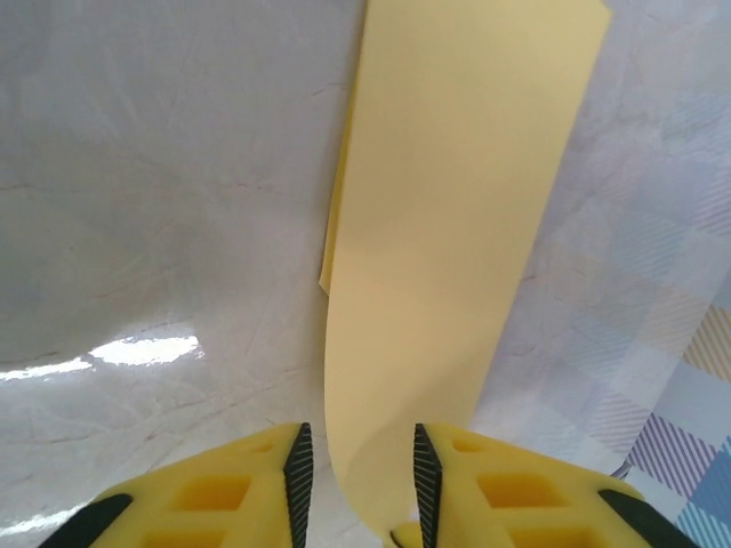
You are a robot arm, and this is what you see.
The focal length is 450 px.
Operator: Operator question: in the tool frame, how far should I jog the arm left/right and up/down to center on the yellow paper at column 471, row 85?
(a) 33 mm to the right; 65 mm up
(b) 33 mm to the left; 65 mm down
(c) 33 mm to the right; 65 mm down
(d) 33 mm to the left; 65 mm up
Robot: a
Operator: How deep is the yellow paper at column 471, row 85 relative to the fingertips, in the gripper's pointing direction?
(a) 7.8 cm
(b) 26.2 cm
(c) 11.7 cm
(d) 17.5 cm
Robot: a
